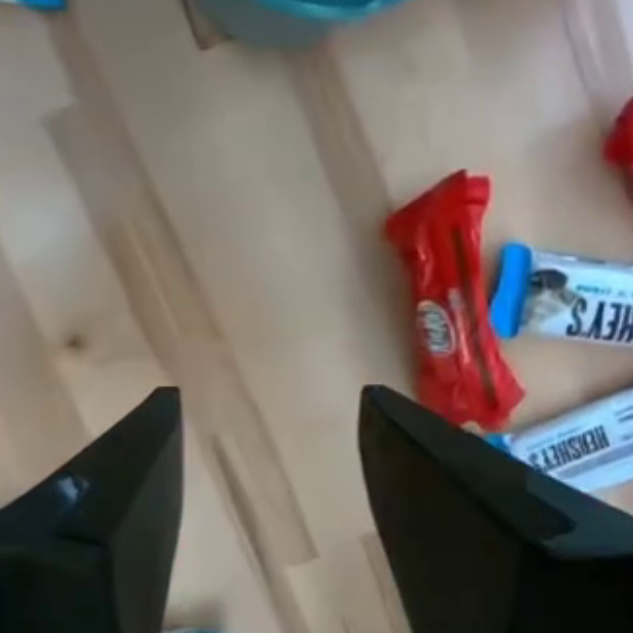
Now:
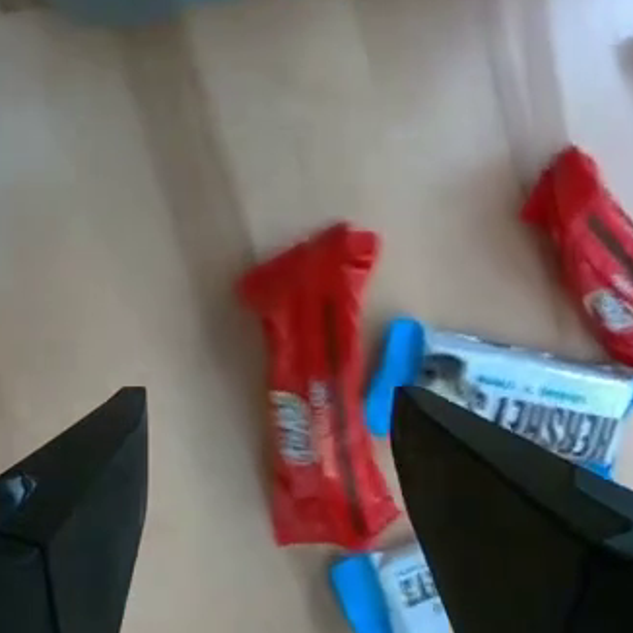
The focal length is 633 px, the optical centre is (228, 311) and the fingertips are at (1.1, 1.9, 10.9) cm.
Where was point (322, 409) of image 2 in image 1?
[458, 312]
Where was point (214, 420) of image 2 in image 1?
[369, 330]
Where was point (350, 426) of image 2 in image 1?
[480, 325]
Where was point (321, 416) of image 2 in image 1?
[457, 317]
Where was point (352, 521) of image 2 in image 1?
[487, 400]
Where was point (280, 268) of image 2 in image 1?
[413, 211]
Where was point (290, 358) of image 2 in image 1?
[430, 274]
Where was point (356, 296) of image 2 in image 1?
[477, 225]
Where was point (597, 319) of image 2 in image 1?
out of view
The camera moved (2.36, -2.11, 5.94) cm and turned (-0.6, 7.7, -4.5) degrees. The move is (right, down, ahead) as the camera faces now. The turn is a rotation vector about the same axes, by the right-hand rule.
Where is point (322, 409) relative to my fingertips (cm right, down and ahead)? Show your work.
Same point in image 1: (458, 312)
Lens distortion: small
Corrected for the turn = (458, 312) rotated by (0.6, -7.7, 4.5) degrees = (365, 320)
Parallax in y = 320 - 409 = -89 px
Pixels from centre = 320 - 311 = 9 px
Depth = (focal length * move down - pixels from centre * move ahead) / parallax = (633 * (-2.11) - 9 * 5.94) / (-89) = (-1335.63 - 53.46) / (-89) = -1389.09 / (-89) = 15.6 cm
Right of the camera = (x - centre x) * depth / focal length = (322 - 228) * 15.6 / 633 = 2.3 cm
Down from the camera = (y - centre y) * depth / focal length = (409 - 311) * 15.6 / 633 = 2.4 cm
From the fingertips = (right, down, depth) - fingertips = (2.3, 2.4, 15.6) - (1.1, 1.9, 10.9) = (1.2, 0.5, 4.7) cm
Would the fingertips close on that exact spot? no
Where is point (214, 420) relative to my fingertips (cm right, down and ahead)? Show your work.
Same point in image 1: (369, 330)
Lens distortion: small
Corrected for the turn = (369, 330) rotated by (0.6, -7.7, 4.5) degrees = (280, 331)
Parallax in y = 331 - 420 = -89 px
Pixels from centre = 331 - 311 = 20 px
Depth = (focal length * move down - pixels from centre * move ahead) / parallax = (633 * (-2.11) - 20 * 5.94) / (-89) = (-1335.63 - 118.8) / (-89) = -1454.43 / (-89) = 16.3 cm
Right of the camera = (x - centre x) * depth / focal length = (214 - 228) * 16.3 / 633 = -0.4 cm
Down from the camera = (y - centre y) * depth / focal length = (420 - 311) * 16.3 / 633 = 2.8 cm
From the fingertips = (right, down, depth) - fingertips = (-0.4, 2.8, 16.3) - (1.1, 1.9, 10.9) = (-1.5, 0.9, 5.4) cm
Would the fingertips close on that exact spot? no
